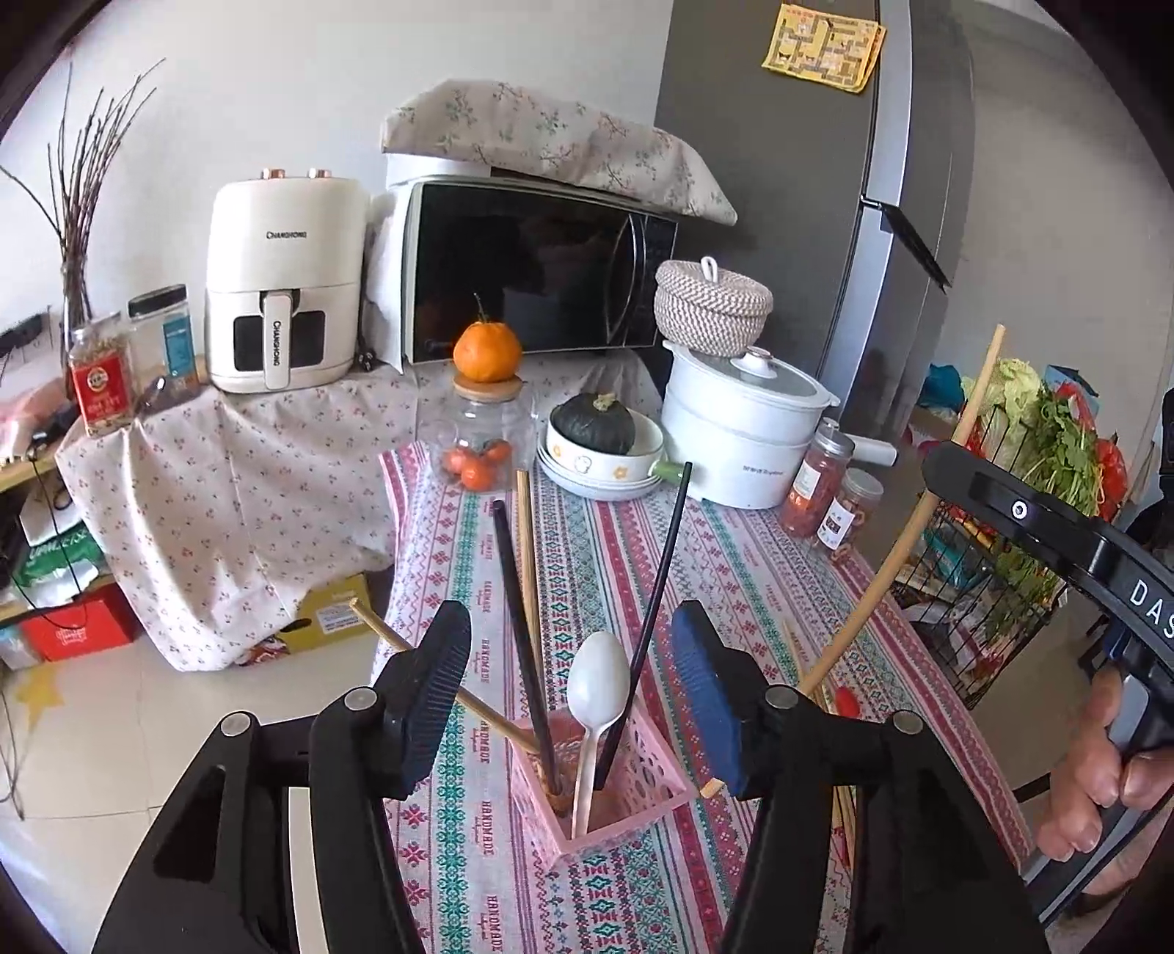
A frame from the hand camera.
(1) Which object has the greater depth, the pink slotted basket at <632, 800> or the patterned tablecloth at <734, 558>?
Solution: the patterned tablecloth
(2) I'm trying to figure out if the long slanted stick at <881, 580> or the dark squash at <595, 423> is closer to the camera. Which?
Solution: the long slanted stick
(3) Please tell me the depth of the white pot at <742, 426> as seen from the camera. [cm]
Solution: about 52.3 centimeters
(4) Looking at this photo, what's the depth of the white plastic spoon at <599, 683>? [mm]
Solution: about 217 millimeters
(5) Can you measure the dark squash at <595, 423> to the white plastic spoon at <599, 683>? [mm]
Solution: about 370 millimeters
